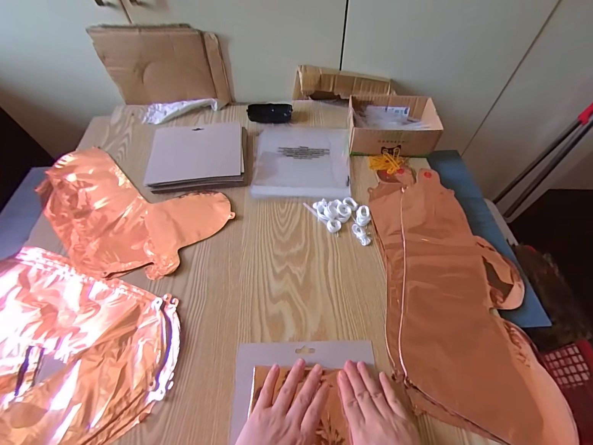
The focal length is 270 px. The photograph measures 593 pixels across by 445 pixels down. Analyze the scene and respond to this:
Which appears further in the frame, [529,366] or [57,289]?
[57,289]

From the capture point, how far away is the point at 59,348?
0.406 m

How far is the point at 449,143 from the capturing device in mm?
936

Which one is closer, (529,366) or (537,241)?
(529,366)

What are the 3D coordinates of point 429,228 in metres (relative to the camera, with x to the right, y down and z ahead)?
(0.241, 0.011, 0.495)

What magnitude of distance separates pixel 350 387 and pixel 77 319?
423 mm

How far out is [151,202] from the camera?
0.564 meters

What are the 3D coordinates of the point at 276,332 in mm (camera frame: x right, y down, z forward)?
(-30, 166, 411)

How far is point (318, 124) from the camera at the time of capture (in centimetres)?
68.9

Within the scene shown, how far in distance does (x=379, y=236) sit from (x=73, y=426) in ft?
1.696

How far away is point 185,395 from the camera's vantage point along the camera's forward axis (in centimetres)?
37.2

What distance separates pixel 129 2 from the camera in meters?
0.571

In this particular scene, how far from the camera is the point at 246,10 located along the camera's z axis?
614mm

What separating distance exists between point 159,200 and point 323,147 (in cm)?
37.5

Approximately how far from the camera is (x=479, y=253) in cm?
47.0

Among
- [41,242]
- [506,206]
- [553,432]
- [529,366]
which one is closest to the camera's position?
[553,432]

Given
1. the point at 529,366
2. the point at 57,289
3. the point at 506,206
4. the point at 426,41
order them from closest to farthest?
1. the point at 529,366
2. the point at 57,289
3. the point at 426,41
4. the point at 506,206

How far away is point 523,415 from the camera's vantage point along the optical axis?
0.348 metres

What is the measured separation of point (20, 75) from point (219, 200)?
37.59 inches

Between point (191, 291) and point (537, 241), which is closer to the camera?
point (191, 291)

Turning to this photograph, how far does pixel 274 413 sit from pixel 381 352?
166 millimetres

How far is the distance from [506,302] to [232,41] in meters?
0.775

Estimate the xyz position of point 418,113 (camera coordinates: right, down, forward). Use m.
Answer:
(0.290, -0.260, 0.650)
